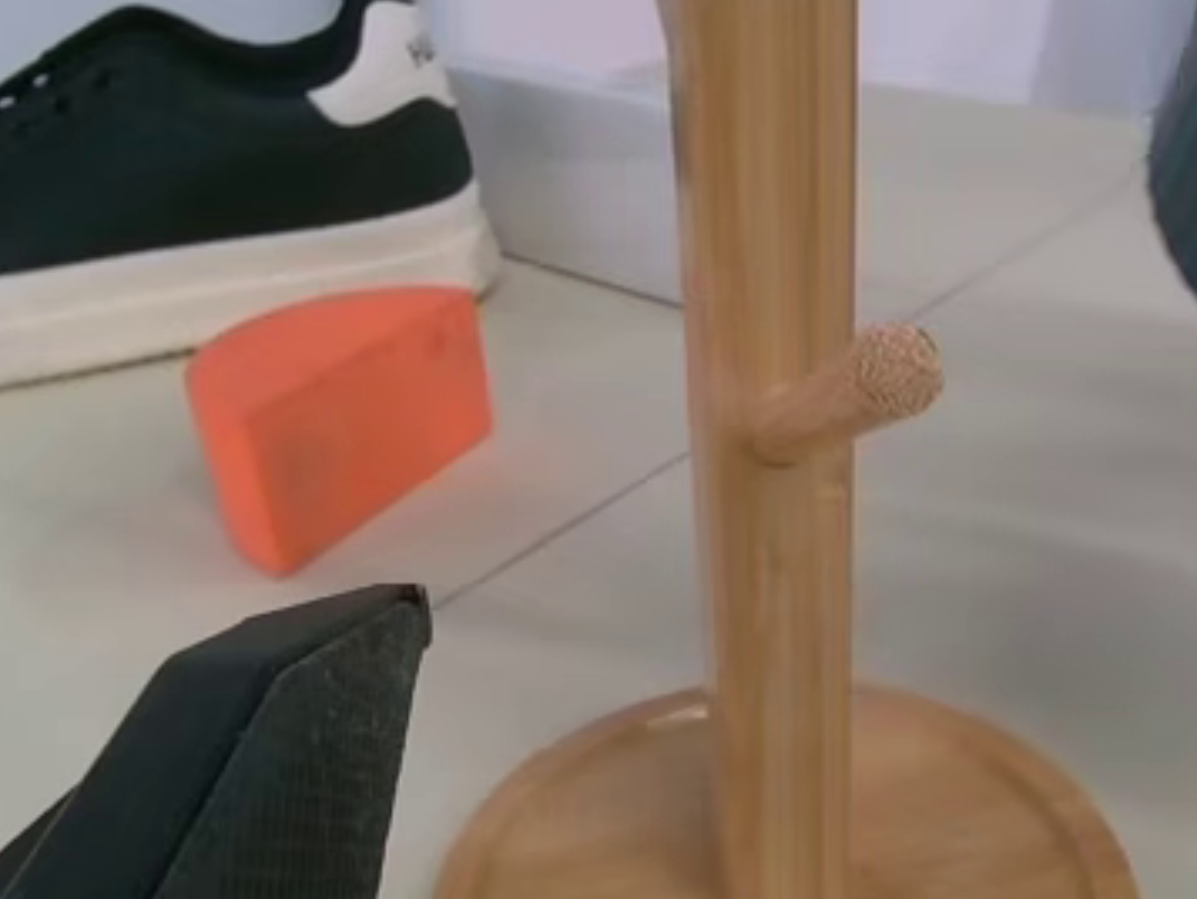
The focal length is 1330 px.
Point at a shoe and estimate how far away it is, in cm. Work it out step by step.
Position in the image: (35, 259)
Opposite edges: (54, 51), (117, 360)
Apparent size = √((117 - 54)² + (360 - 51)²) = 315 px
Actual size ≈ 10.6 cm
Distance from the camera = focal length · actual size / apparent size = 1330 · 10.6 / 315 = 44.8 cm
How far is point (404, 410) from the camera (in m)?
0.39
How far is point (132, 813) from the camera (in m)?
0.07
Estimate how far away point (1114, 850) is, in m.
0.24
